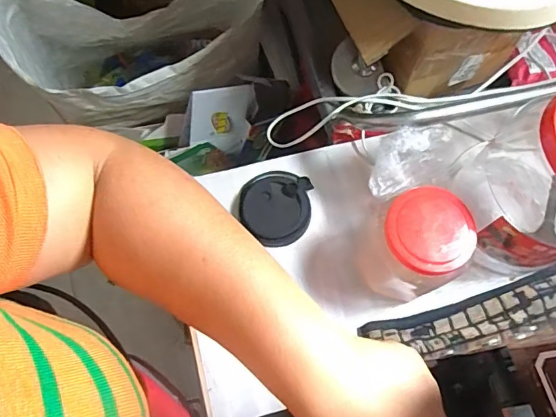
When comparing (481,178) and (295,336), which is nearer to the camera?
(295,336)

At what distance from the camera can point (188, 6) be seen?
0.874 m

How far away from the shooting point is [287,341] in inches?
9.82

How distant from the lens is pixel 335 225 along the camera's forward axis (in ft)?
1.904

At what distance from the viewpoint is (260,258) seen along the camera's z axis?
11.02 inches

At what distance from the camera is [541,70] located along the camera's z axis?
0.626 meters

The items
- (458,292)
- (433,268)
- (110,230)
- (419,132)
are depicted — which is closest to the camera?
(110,230)

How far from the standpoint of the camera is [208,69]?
848mm

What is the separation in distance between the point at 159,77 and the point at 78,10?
198 millimetres

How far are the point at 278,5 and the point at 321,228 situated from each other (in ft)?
2.118

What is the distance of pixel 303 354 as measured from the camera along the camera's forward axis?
9.74 inches

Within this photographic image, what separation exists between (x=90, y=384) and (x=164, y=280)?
69 millimetres

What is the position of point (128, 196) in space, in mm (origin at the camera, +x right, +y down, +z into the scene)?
(-90, -7, 276)

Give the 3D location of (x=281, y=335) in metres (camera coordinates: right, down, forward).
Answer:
(0.002, 0.069, 0.251)

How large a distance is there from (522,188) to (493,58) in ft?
0.589

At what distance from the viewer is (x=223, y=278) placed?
0.267 m

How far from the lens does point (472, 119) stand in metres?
0.629

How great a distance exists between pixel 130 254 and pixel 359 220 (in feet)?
1.169

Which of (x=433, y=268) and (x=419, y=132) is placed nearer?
(x=433, y=268)

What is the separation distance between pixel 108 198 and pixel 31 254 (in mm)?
52

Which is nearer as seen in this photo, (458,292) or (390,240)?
(390,240)

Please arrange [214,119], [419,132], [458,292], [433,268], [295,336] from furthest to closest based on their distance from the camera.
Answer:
[214,119]
[458,292]
[419,132]
[433,268]
[295,336]

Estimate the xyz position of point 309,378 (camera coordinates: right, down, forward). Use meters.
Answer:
(0.017, 0.091, 0.246)
